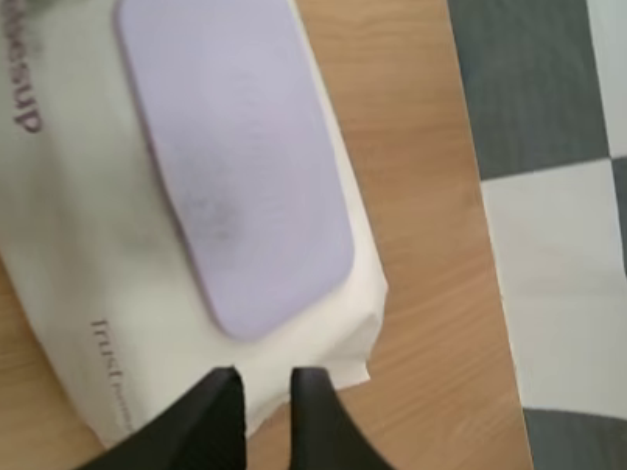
What's the depth of the pack at (70, 234) in this frame?
A: 518 millimeters B: 179 millimeters C: 105 millimeters D: 305 millimeters
B
Distance of pixel (596, 129) from the lens?
A: 1117 millimeters B: 618 millimeters C: 342 millimeters
C
Between the pack at (70, 234) and pixel (125, 47), how far is it?
A: 89 millimeters B: 138 millimeters C: 36 millimeters D: 57 millimeters
D
How far away from the viewer does pixel (465, 109) sit?
A: 157 millimeters B: 397 millimeters C: 250 millimeters
B
Which is farther away in this picture, the lid at (232, 148) or pixel (310, 39)?
A: the lid at (232, 148) B: pixel (310, 39)
B
Identify the one closer to the camera: pixel (125, 47) or pixel (459, 394).
A: pixel (125, 47) B: pixel (459, 394)
A
